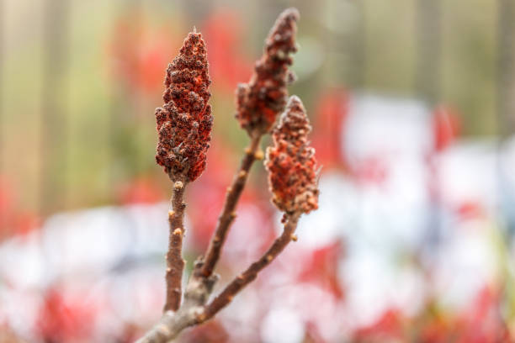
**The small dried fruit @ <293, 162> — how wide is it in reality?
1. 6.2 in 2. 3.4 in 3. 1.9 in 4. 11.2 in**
3

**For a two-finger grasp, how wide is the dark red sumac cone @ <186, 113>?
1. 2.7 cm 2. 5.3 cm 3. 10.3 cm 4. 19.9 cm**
2

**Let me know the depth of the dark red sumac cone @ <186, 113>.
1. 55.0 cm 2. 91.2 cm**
2

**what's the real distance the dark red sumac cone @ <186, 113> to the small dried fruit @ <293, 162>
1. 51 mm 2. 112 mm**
2

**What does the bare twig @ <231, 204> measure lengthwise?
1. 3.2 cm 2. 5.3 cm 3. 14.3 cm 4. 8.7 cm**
3

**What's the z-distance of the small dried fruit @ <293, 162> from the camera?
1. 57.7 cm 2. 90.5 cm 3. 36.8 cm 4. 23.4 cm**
2

